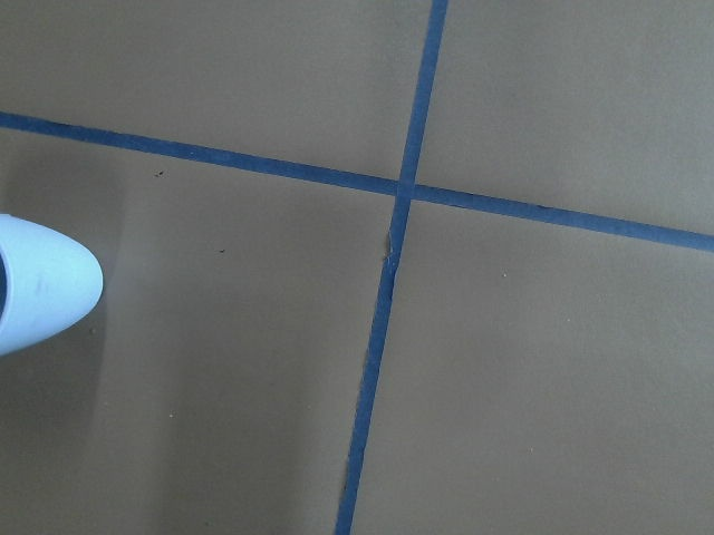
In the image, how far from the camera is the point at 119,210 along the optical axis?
337 millimetres

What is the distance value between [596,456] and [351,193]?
0.230m

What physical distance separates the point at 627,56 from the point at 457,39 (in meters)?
0.109

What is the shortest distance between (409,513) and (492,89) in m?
0.278

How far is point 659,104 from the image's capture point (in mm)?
330

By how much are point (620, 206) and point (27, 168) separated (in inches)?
15.23

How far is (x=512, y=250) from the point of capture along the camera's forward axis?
332 mm

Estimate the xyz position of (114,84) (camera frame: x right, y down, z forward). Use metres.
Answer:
(-0.160, -0.119, 0.338)

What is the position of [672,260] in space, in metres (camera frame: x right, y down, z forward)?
(0.201, -0.004, 0.330)

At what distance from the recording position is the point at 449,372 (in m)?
0.332

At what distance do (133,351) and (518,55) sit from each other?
0.315 m

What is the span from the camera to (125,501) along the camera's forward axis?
1.100 feet

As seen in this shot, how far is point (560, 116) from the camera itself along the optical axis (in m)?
0.331

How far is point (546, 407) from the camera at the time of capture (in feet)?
1.084

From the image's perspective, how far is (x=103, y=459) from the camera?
33.6cm

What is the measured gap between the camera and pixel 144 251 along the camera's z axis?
33.6cm

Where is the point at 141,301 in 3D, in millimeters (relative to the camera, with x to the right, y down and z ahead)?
(-141, 23, 336)

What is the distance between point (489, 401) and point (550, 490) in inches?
2.72
